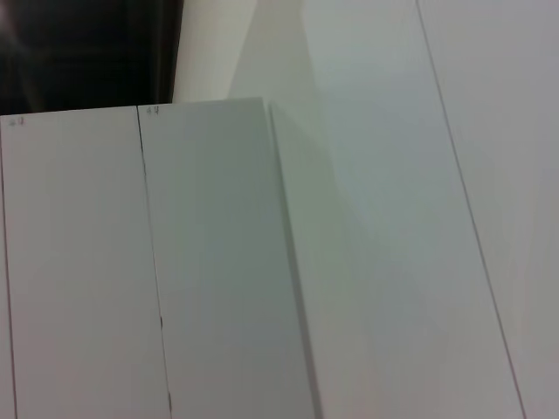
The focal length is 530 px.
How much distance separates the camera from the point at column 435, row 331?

73.6 centimeters

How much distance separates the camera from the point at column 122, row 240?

140.9 centimeters

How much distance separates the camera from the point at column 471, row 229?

64.0 centimeters

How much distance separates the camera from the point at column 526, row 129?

54.2 centimeters

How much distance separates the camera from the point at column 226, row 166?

146.0 centimeters

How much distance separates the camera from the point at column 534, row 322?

55.7 centimeters

